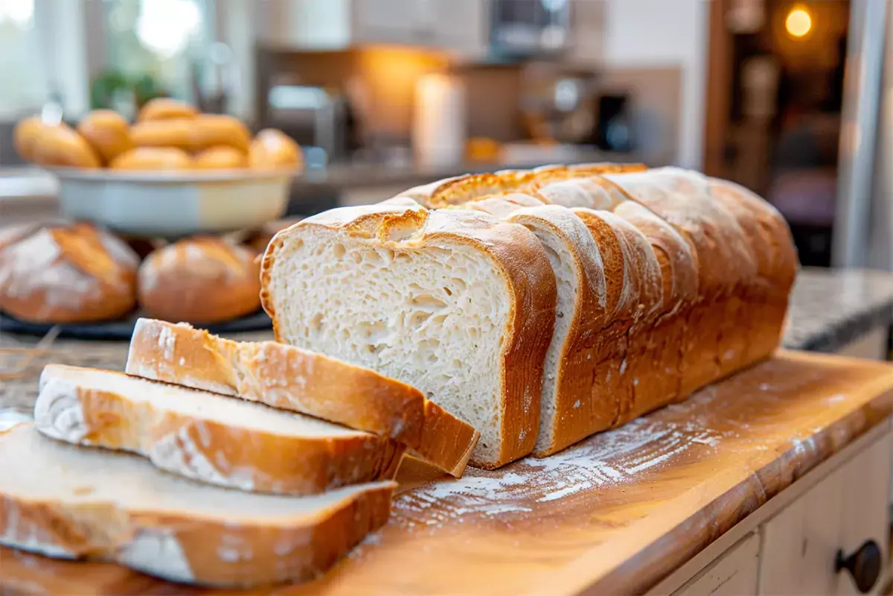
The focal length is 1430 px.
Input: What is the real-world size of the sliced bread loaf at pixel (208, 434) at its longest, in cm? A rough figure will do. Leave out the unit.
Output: 12
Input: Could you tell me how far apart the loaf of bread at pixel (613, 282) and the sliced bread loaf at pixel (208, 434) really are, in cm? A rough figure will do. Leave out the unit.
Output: 18
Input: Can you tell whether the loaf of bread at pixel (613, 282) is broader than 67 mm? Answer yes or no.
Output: yes
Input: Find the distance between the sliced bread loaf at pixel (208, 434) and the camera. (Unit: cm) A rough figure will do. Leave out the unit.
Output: 47
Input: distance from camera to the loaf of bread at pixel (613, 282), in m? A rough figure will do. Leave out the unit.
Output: 0.57
